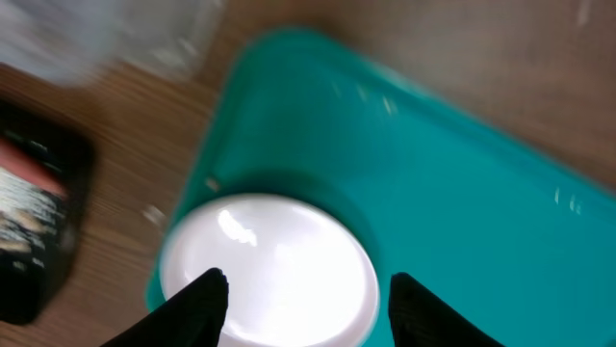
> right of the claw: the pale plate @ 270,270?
No.
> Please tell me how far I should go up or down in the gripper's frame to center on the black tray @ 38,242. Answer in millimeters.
113mm down.
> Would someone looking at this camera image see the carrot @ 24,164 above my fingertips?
Yes.
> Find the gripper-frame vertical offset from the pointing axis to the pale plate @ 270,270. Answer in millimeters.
126mm down.
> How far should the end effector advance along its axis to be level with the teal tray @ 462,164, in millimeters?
145mm.
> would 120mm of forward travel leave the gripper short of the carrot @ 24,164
Yes.
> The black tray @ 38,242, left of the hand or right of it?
Left.
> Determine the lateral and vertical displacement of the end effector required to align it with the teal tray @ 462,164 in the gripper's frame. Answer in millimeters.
116mm right, 24mm down.
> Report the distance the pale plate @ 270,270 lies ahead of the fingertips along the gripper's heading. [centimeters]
14.1cm.
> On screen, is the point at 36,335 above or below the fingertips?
Below.
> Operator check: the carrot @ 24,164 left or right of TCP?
Left.
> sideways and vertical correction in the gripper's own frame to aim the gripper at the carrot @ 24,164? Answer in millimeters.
230mm left, 30mm down.
